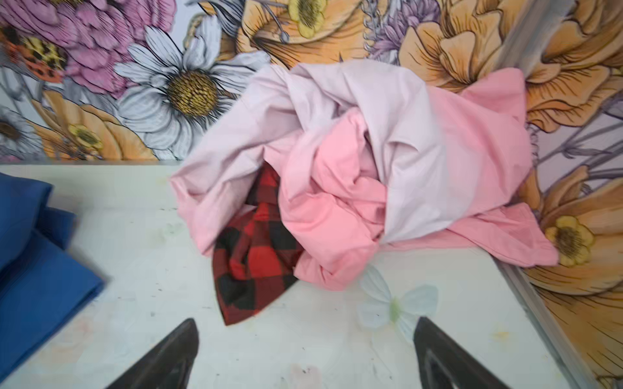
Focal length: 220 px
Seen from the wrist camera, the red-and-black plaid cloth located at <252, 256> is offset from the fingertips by 0.068 meters to the left.
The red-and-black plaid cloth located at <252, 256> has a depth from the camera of 0.284 meters.
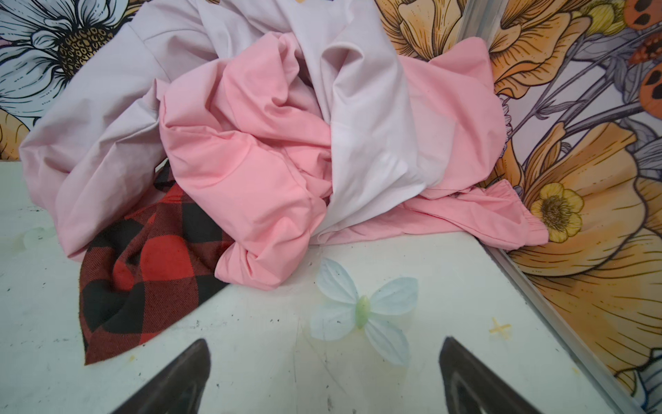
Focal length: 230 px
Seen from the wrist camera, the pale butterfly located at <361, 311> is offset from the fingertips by 0.035 meters to the right.
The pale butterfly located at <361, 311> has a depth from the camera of 0.211 meters.
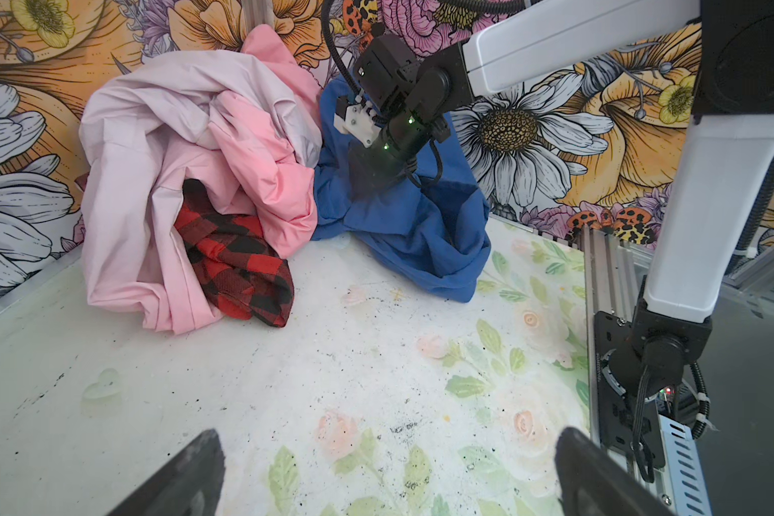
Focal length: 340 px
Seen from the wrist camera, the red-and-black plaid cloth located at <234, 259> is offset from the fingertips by 0.200 meters to the left.
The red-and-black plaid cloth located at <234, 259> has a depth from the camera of 0.440 meters.
